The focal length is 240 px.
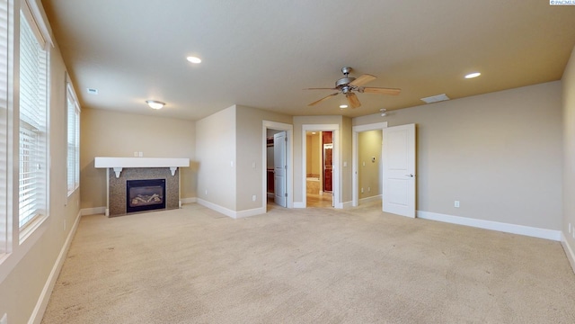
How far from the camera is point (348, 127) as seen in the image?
616 cm

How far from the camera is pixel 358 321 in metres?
1.75

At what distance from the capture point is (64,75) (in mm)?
2893

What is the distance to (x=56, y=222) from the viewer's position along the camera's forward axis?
8.15 ft

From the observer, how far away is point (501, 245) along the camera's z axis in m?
3.33

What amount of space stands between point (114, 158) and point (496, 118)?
294 inches

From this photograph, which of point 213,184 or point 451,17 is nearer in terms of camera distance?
point 451,17

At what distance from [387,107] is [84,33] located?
16.5ft

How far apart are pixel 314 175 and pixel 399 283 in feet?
26.2

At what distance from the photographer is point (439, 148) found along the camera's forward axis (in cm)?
472

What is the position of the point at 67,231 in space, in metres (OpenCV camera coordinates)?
(-3.01, 0.95, 3.23)

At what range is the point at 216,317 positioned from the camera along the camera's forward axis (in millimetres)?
1797

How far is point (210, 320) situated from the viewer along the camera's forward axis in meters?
1.75

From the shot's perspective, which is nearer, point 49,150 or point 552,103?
point 49,150

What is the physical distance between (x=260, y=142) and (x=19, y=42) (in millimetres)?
4073

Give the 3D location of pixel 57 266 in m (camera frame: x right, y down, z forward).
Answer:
(-2.36, 1.08, 2.43)

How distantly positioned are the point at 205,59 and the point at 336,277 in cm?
285

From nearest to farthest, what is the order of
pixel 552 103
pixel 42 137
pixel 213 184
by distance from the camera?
pixel 42 137
pixel 552 103
pixel 213 184

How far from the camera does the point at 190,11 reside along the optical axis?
194cm

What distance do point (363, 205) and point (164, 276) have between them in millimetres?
5027

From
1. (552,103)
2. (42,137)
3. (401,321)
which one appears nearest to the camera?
(401,321)

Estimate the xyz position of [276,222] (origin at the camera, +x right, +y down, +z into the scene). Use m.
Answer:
(-0.22, 1.16, 4.52)
